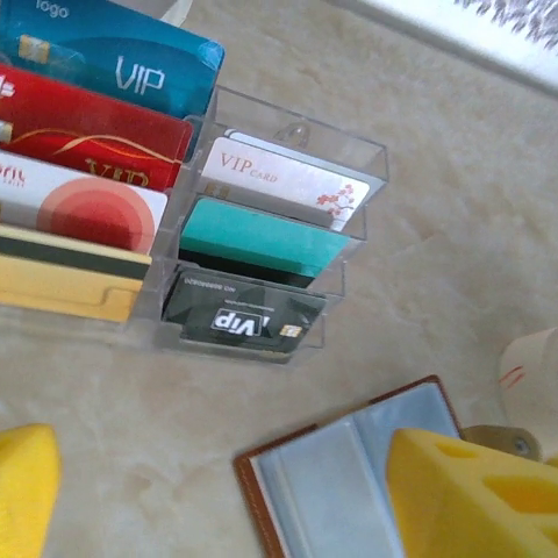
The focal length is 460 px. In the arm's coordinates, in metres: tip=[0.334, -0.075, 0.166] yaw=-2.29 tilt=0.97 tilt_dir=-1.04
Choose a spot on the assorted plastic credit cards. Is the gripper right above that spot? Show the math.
Assorted plastic credit cards: pixel (77, 129)
Going straight down, the gripper lands at: (89, 476)
Offset right in the picture: about -0.037 m
Offset up in the picture: about 0.131 m
Picture right, in the arm's axes = (cos(yaw), sin(yaw)) = (cos(-2.29), sin(-2.29)) = (-0.659, -0.752)
Picture up, in the arm's axes = (-sin(yaw), cos(yaw)) = (0.752, -0.659)
Move = offset right * picture right + offset up * picture up = -0.037 * (-0.659, -0.752) + 0.131 * (0.752, -0.659) = (0.123, -0.059) m
Goal = tip + move = (0.334, -0.075) + (0.123, -0.059) = (0.457, -0.134) m
Distance to move = sqrt(0.123^2 + (-0.059)^2) = 0.136 m
Lined up (within 0.02 m)? 0.136 >= 0.02, so no
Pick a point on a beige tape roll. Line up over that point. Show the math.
Beige tape roll: pixel (552, 372)
Going straight down, the gripper lands at: (89, 476)
Offset right in the picture: about 0.315 m
Offset up in the picture: about 0.075 m
Picture right, in the arm's axes = (cos(yaw), sin(yaw)) = (cos(-2.29), sin(-2.29)) = (-0.659, -0.752)
Picture up, in the arm's axes = (-sin(yaw), cos(yaw)) = (0.752, -0.659)
Move = offset right * picture right + offset up * picture up = 0.315 * (-0.659, -0.752) + 0.075 * (0.752, -0.659) = (-0.151, -0.286) m
Goal = tip + move = (0.334, -0.075) + (-0.151, -0.286) = (0.183, -0.361) m
Distance to move = sqrt((-0.151)^2 + (-0.286)^2) = 0.323 m
Already lined up (within 0.02 m)? 0.323 >= 0.02, so no
